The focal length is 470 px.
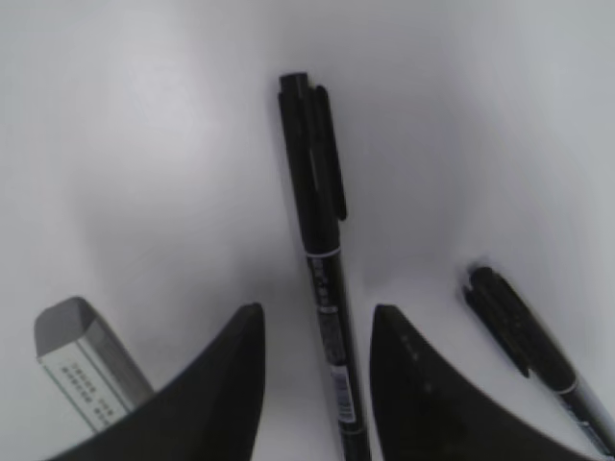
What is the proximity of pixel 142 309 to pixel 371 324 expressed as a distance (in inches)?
2.76

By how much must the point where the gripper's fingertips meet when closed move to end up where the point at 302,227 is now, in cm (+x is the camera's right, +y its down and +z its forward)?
(-0.4, -3.2, 0.8)

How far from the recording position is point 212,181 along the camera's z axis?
131 millimetres

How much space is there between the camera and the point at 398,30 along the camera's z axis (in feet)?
0.405

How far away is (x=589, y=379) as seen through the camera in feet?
0.536

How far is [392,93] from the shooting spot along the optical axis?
12.8 cm

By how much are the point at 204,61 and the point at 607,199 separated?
124 millimetres

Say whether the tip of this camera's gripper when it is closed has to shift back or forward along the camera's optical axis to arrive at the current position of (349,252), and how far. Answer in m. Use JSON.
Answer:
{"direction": "forward", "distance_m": 0.022}

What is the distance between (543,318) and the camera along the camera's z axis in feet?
0.505

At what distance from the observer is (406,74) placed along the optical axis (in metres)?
0.127

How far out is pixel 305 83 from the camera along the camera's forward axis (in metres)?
0.118

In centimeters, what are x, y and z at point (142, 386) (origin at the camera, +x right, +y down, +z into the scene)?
(-5.1, 5.3, 14.7)

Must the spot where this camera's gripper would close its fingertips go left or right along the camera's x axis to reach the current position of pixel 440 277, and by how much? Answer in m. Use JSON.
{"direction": "right", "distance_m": 0.039}

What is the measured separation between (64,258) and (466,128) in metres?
0.119

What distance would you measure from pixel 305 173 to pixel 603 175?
9.0 centimetres

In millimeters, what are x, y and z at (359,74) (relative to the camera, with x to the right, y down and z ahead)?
(14, -37, 126)

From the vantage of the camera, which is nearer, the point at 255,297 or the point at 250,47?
the point at 250,47

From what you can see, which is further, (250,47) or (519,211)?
(519,211)

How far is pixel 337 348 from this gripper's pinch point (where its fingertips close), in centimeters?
2.2

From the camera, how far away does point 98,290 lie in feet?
0.452

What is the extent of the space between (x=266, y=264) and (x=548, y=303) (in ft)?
0.299

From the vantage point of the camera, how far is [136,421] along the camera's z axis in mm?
70

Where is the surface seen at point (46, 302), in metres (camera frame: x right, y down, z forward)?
(-0.075, 0.026, 0.138)

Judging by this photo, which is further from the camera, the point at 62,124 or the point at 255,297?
the point at 255,297

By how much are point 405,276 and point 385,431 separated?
0.172ft
